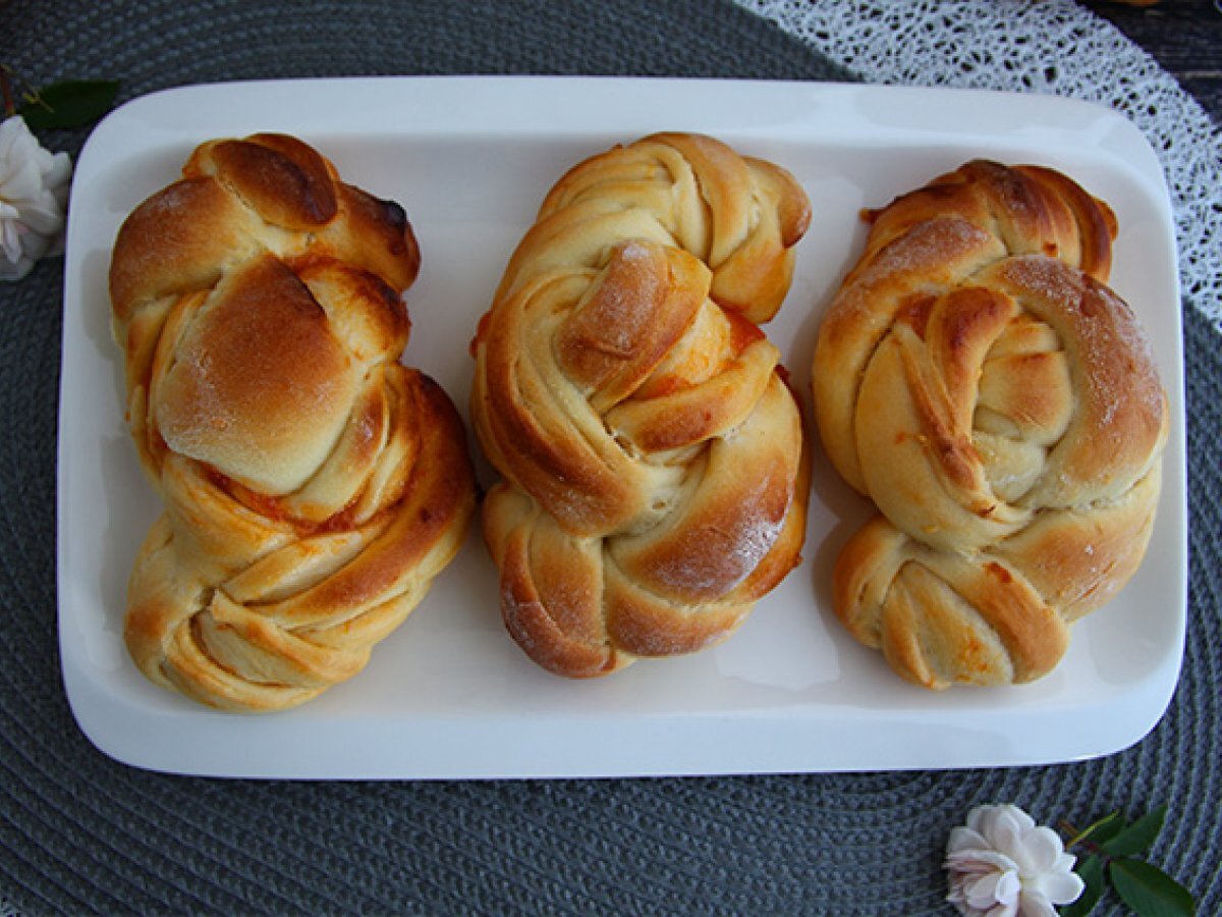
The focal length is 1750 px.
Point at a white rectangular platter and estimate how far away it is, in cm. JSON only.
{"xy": [459, 625], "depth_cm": 53.5}
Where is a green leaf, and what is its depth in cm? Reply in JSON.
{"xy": [69, 103], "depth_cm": 55.7}
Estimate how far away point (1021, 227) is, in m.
0.513
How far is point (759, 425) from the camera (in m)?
0.497
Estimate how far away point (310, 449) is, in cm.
48.3
